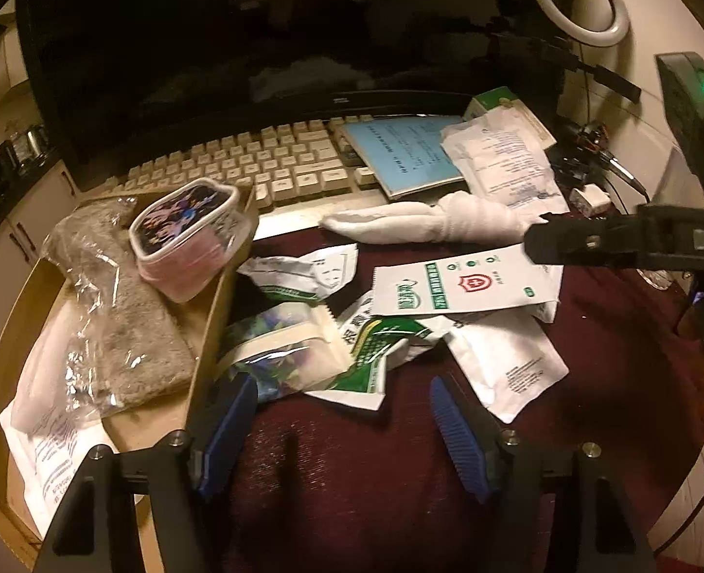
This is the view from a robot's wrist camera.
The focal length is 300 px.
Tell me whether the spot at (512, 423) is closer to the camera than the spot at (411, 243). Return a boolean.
True

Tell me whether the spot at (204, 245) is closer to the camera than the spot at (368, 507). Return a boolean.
False

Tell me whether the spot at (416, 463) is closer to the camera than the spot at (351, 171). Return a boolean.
True

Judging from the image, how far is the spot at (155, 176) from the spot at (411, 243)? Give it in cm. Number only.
28.4

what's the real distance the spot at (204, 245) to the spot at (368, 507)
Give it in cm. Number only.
15.5

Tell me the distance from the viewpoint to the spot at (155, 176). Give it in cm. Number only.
26.6

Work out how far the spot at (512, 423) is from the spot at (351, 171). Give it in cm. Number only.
26.9

